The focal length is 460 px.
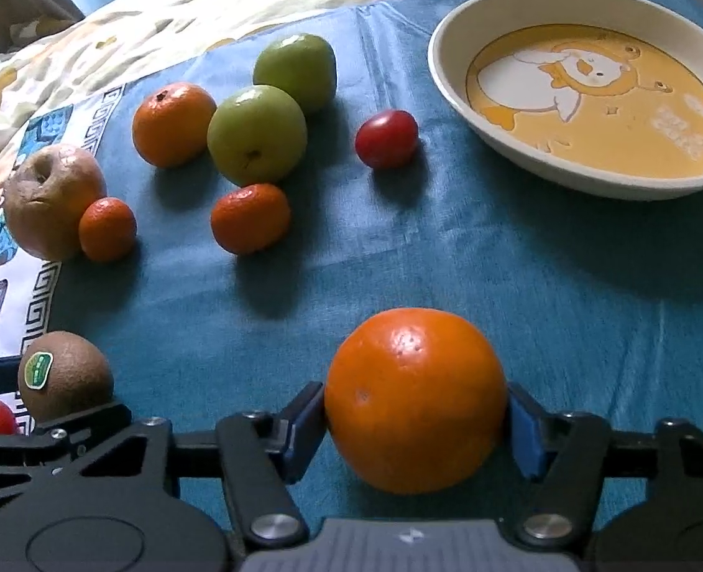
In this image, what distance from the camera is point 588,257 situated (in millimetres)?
185

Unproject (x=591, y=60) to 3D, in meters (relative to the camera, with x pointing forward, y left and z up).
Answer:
(0.243, -0.150, 0.146)

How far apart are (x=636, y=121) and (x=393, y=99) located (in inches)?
5.65

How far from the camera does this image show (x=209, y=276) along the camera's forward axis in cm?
22.8

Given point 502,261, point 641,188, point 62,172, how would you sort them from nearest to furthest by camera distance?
point 641,188 → point 502,261 → point 62,172

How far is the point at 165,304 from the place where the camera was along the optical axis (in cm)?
22.6

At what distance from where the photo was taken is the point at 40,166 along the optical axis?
23.0cm

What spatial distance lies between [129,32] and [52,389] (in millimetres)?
1000

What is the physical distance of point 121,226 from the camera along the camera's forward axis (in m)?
0.234

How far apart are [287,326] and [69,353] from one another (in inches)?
4.13

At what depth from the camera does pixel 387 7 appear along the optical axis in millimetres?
326

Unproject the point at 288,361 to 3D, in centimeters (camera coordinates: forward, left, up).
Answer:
(19.6, 2.7, -3.2)

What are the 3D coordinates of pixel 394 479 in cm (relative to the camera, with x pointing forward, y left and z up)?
(11.8, -1.1, -5.2)

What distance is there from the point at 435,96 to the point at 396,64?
4.7 centimetres

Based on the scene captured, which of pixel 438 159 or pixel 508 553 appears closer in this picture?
pixel 508 553

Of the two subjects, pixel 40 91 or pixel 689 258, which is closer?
pixel 689 258

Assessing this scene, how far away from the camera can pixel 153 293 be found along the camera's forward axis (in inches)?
9.12

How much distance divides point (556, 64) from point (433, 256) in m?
0.160

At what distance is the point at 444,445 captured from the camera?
4.38 inches

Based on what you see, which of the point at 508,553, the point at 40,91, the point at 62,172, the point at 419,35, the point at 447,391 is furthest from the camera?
the point at 40,91

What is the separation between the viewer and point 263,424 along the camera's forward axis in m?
0.104

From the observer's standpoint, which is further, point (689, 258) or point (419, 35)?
point (419, 35)

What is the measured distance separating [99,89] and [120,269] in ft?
2.513
